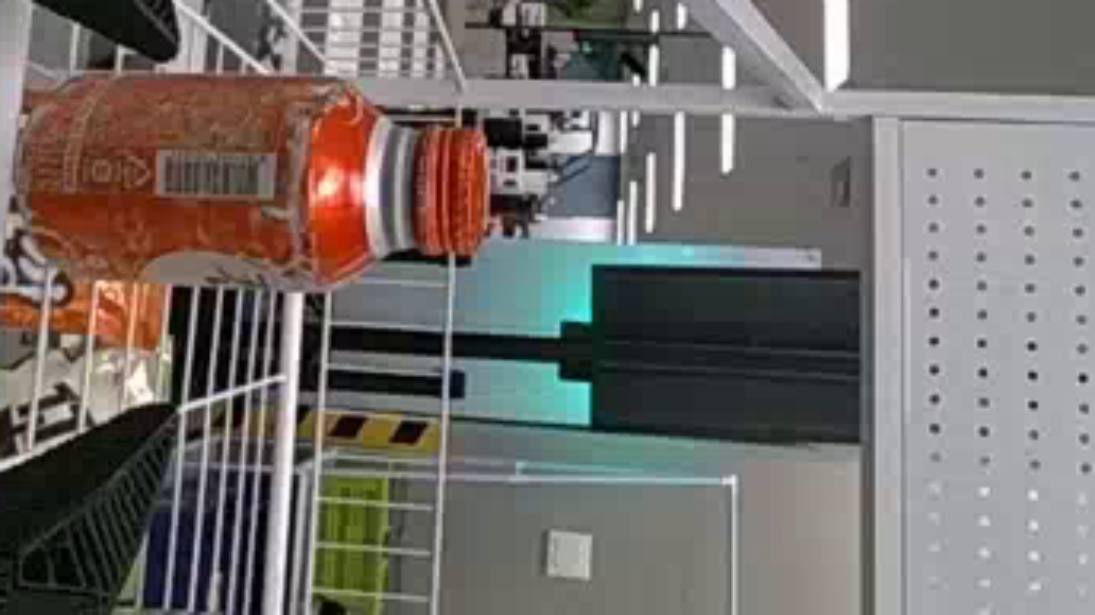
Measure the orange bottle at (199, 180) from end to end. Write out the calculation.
Physical size ~ 13.2 cm
Edges: (19, 177), (487, 187)
Size in the image = sqrt((487 - 19)**2 + (187 - 177)**2) = 468 px
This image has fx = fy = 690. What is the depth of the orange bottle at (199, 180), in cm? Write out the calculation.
Depth = focal length * physical size / size in the image = 690 * 13.2 / 468 = 19.5 cm
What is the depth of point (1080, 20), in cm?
221.0
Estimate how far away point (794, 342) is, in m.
1.26
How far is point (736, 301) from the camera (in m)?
1.28
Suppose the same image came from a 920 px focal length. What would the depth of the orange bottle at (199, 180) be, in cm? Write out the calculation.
Depth = focal length * physical size / size in the image = 920 * 13.2 / 468 = 25.9 cm
